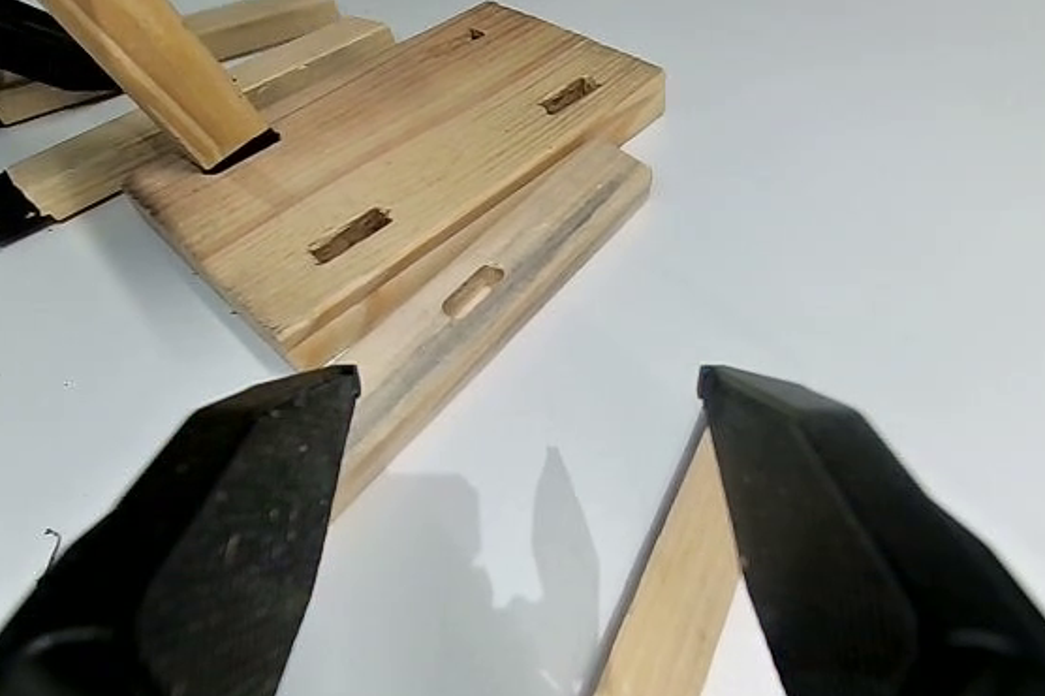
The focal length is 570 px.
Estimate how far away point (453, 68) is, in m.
0.263
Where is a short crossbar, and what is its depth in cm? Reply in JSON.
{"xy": [664, 636], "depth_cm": 14.2}
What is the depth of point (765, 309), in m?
0.209
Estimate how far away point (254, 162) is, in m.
0.231
